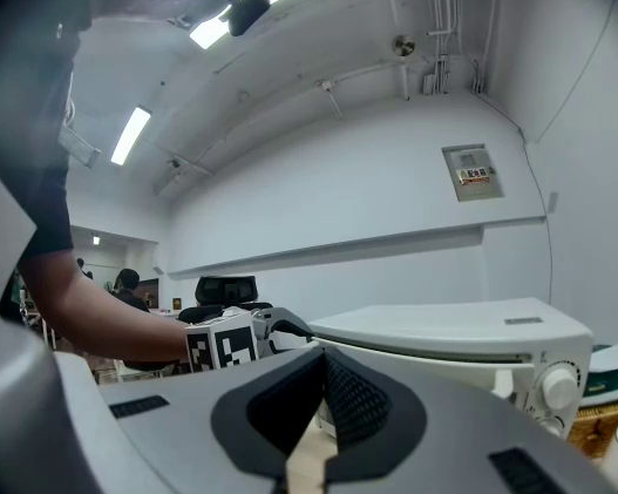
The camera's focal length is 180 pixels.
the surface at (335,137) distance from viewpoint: 180.2 centimeters.
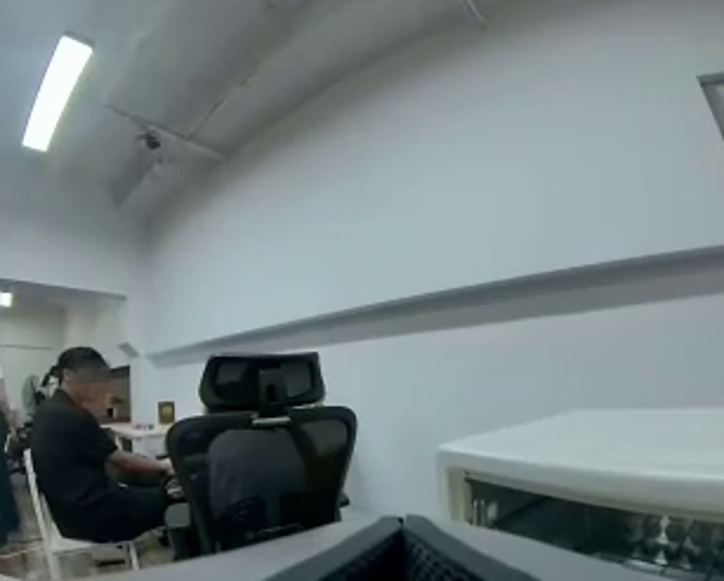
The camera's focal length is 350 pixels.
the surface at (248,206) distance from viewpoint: 270.5 centimeters.
